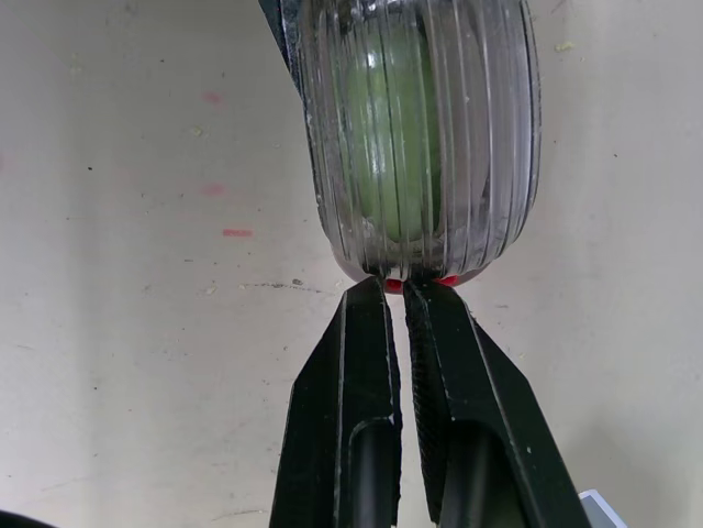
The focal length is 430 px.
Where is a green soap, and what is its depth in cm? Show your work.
Position in the image: (387, 101)
Edges: (385, 31), (394, 241)
Span in pixels = √((394 − 385)² + (241 − 31)²) = 210 px
True span ≈ 3.8 cm
Depth = focal length × true span / span in pixels = 430 × 3.8 / 210 = 7.8 cm
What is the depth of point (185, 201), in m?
0.171
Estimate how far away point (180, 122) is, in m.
0.165
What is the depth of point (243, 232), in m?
0.176
